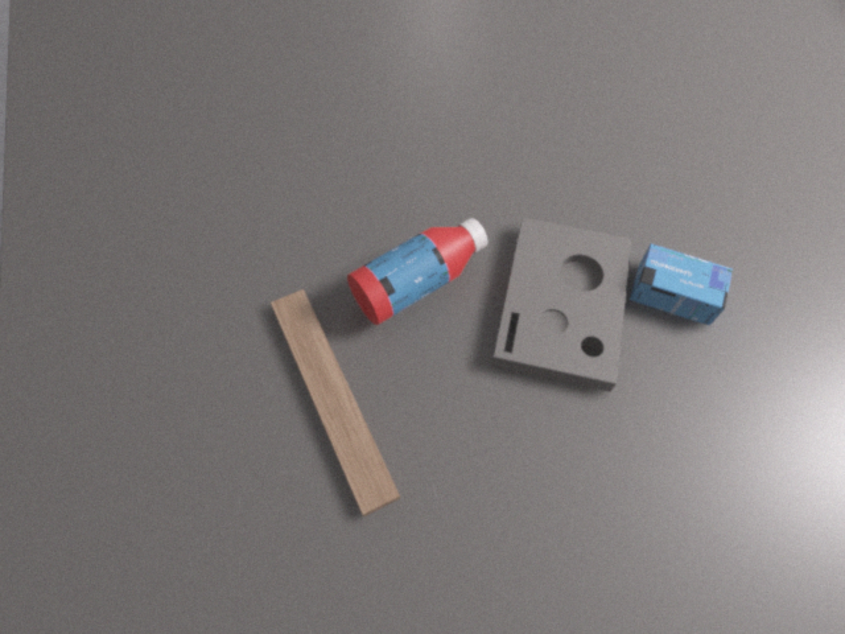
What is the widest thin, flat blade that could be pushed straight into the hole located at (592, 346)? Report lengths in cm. 2
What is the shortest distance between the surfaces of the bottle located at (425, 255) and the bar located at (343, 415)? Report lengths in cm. 4
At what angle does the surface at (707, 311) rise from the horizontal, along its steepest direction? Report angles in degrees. 89
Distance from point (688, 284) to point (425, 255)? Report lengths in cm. 23
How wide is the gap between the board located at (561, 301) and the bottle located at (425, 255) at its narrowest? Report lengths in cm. 3
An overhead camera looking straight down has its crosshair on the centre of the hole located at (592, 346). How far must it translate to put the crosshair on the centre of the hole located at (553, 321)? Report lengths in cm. 4
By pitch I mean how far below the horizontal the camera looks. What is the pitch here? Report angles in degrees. 62
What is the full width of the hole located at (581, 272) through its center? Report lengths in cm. 4
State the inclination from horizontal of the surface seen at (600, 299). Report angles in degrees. 0
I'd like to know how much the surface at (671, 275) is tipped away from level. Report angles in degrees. 0
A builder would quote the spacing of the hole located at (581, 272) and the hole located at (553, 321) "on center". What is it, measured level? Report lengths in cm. 6
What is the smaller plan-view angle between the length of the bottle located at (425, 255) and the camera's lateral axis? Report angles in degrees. 35
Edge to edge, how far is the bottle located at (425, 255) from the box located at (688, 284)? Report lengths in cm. 14
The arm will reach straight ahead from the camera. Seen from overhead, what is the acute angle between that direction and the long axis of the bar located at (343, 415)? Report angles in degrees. 27
